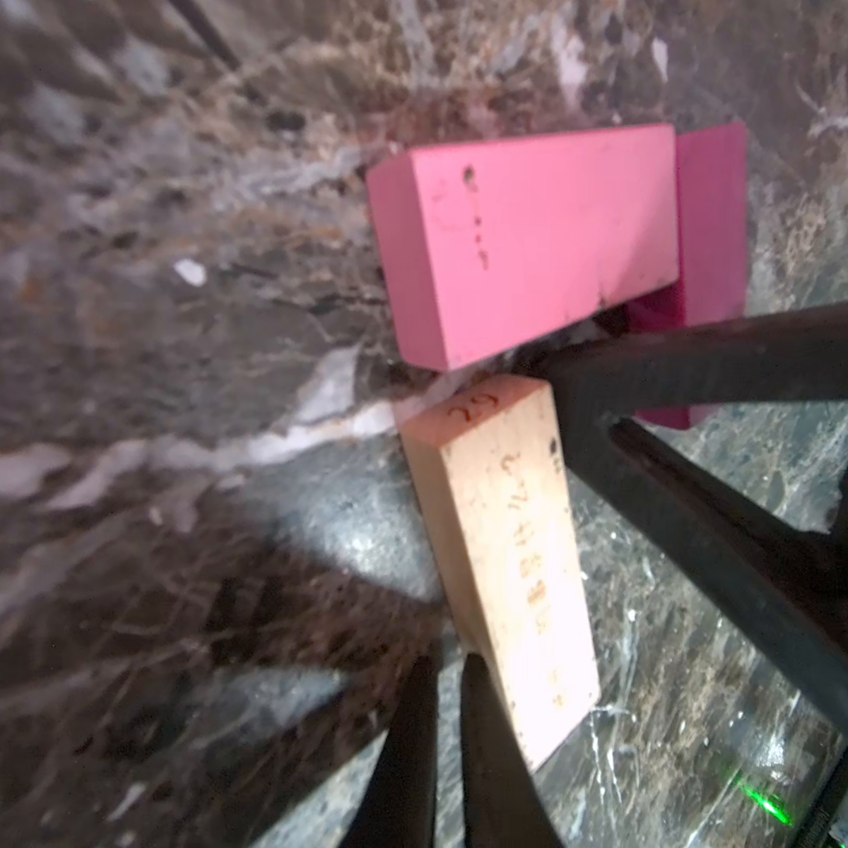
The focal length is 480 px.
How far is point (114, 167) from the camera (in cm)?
5.6
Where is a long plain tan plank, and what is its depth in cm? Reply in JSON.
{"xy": [483, 446], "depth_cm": 7.9}
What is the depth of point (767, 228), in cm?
14.8
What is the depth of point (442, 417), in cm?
8.3
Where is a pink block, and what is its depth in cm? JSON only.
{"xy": [525, 231], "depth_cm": 7.4}
